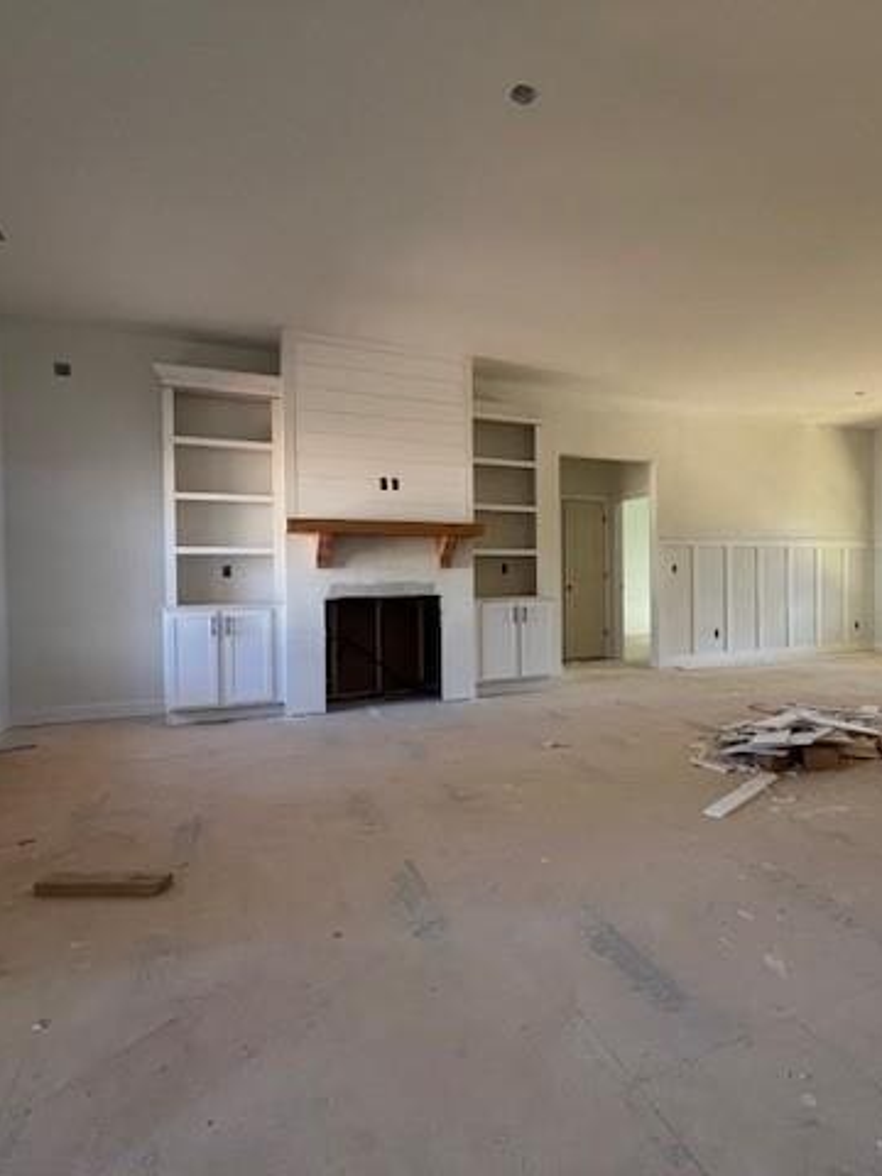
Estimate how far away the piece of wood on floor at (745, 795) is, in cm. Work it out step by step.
Edges: (708, 818), (775, 772)
Actual span ≈ 39.7 cm
Apparent span = √((775 - 708)² + (818 - 772)²) = 81 px
Focal length ≈ 720 px
Distance from the camera = focal length · actual span / apparent span = 720 · 39.7 / 81 = 352.9 cm
